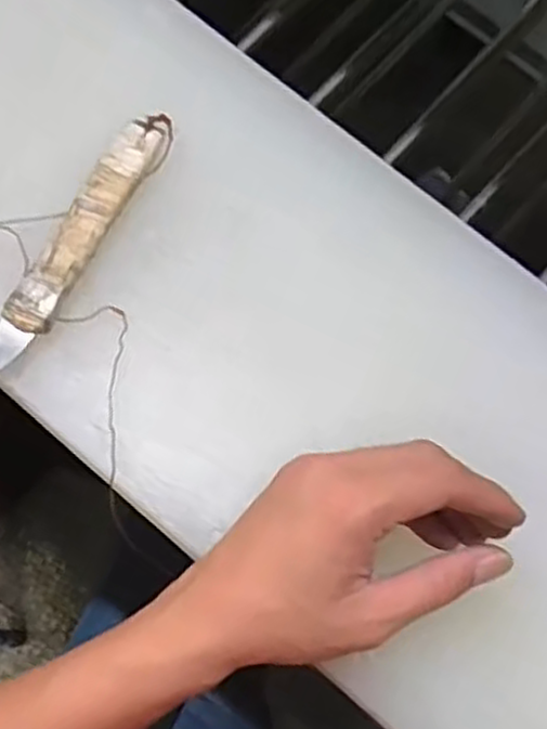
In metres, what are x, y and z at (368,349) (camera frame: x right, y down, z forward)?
(0.054, -0.007, 0.470)

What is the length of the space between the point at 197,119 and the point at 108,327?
14.1 cm

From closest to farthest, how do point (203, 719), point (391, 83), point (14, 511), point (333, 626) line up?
point (333, 626) → point (203, 719) → point (391, 83) → point (14, 511)

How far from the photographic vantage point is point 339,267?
48.5 centimetres

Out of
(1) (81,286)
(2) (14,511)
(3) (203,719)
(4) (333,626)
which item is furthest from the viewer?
(2) (14,511)

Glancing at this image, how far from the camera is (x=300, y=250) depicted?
48.7 centimetres

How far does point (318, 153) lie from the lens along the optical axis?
50.7cm

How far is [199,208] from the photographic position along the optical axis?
1.586 feet

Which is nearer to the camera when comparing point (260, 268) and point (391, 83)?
point (260, 268)

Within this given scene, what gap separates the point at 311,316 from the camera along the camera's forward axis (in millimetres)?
474

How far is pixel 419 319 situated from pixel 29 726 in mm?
300

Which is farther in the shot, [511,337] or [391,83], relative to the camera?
[391,83]

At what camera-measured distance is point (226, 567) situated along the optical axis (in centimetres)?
35.0

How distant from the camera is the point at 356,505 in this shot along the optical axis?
0.33 metres

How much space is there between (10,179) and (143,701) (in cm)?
30.3

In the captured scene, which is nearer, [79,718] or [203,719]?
[79,718]

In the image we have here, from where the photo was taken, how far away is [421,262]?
0.49 meters

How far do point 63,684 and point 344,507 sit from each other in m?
0.15

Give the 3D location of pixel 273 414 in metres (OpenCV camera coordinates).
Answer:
(0.000, 0.029, 0.451)

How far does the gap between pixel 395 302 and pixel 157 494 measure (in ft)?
0.58

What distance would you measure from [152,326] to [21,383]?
7.8cm

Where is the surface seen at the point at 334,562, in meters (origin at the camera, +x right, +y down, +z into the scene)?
(0.026, 0.084, 0.331)

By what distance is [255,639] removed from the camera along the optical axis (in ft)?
1.11
